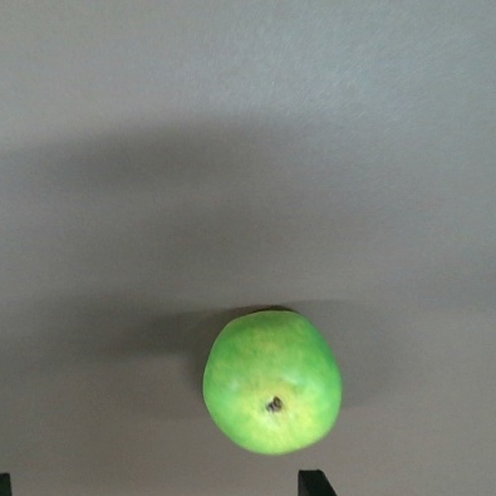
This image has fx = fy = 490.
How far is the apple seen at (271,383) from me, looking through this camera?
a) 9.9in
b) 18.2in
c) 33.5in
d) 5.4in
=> a
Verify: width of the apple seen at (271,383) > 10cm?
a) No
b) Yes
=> a
